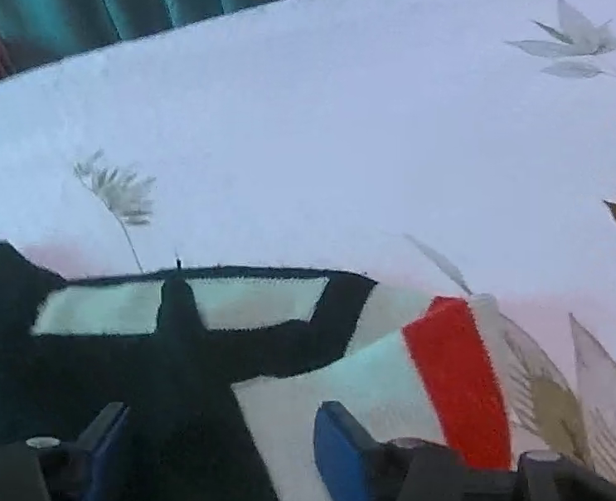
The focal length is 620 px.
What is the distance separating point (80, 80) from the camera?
0.344 meters

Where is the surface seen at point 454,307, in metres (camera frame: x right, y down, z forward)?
(0.040, 0.015, 0.164)

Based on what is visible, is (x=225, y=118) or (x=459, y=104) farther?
(x=225, y=118)

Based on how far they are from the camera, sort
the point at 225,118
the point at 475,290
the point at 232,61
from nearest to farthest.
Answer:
the point at 475,290 < the point at 225,118 < the point at 232,61

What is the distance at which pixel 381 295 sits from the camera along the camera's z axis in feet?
0.629

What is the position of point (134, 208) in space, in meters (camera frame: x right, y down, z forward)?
(-0.073, -0.018, 0.253)

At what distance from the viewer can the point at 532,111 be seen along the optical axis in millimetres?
243

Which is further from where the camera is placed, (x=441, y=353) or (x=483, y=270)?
(x=483, y=270)

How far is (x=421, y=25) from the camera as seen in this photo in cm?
30.0

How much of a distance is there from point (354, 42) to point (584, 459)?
0.740ft

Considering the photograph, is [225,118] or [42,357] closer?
[42,357]

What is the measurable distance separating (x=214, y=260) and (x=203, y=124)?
0.287 feet

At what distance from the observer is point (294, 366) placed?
0.179 meters

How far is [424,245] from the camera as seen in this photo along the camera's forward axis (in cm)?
21.0

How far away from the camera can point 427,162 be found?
9.28 inches

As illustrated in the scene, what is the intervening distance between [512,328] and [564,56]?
0.150m

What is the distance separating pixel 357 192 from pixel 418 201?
2.4 cm

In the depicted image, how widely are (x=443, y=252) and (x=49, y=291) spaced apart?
147mm

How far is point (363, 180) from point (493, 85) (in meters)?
0.080

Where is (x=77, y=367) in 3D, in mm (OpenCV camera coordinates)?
(-79, 40, 200)

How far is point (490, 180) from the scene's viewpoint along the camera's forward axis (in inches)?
8.78

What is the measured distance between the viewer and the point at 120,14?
1.310 meters

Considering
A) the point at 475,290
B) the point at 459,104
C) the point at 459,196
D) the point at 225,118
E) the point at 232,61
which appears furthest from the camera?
the point at 232,61
